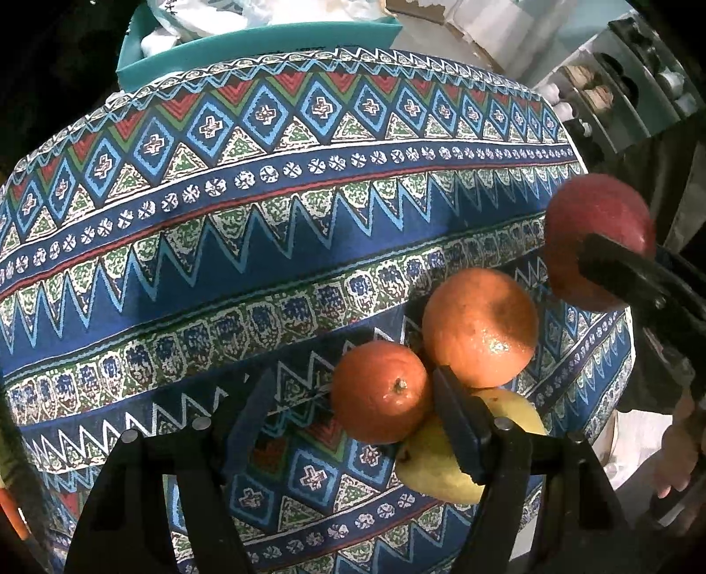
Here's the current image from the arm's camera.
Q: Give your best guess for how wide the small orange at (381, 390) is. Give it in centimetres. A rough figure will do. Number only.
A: 4
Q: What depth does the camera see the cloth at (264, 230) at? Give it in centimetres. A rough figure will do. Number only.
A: 14
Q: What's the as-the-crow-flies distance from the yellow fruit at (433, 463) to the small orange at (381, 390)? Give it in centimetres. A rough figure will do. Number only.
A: 4
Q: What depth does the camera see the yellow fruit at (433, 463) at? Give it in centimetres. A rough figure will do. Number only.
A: 9
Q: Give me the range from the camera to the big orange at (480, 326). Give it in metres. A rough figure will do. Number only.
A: 0.11
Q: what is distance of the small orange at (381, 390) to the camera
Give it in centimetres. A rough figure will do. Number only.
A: 10
